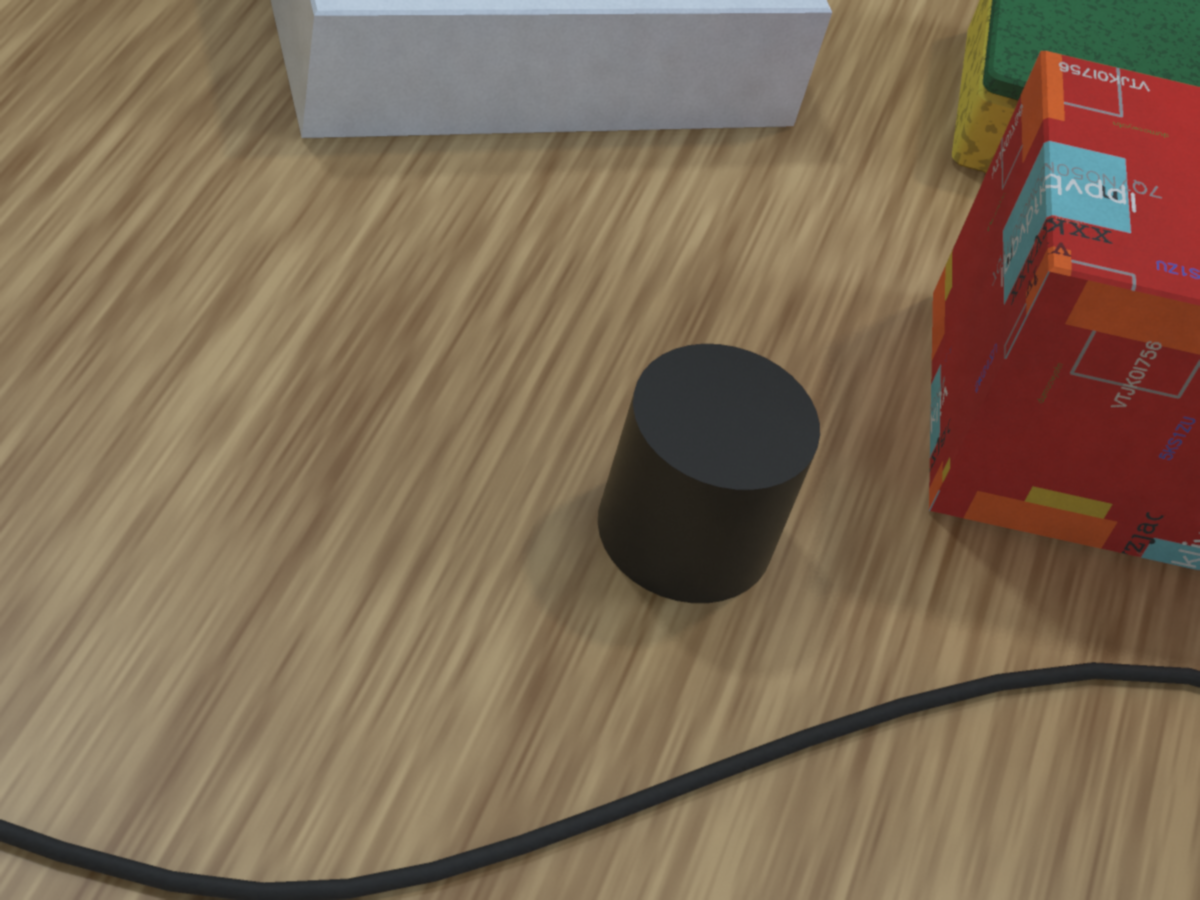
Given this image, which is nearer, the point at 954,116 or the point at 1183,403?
the point at 1183,403

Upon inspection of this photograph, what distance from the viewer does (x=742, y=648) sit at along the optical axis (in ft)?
1.307

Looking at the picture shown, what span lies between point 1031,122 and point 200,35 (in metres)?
0.200

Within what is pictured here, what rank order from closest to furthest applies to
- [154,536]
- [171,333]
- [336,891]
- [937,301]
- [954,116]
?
[336,891] < [154,536] < [171,333] < [937,301] < [954,116]

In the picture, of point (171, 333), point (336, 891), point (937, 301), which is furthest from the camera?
point (937, 301)

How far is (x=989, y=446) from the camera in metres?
0.413

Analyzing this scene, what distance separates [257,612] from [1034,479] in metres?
0.161

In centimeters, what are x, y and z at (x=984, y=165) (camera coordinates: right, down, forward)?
(9.6, -7.1, 50.4)

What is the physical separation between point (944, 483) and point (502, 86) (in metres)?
0.140

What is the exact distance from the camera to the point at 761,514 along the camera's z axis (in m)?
0.385

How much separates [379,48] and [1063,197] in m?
0.158

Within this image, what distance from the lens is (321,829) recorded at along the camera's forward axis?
356 mm

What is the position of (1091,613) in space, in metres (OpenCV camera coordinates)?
(0.102, 0.034, 0.421)

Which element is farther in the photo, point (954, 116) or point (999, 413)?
point (954, 116)

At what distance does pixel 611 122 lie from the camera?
488mm

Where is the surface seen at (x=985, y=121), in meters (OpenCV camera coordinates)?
(0.094, -0.080, 0.494)

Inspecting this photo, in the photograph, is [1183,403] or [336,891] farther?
[1183,403]

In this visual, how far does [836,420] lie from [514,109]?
0.356 feet

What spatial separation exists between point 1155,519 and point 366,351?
17.0 cm

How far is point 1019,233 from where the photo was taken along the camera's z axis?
0.404m

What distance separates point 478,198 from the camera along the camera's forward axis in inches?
18.40

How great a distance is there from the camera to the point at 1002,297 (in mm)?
407

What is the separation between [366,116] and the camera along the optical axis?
0.468 m
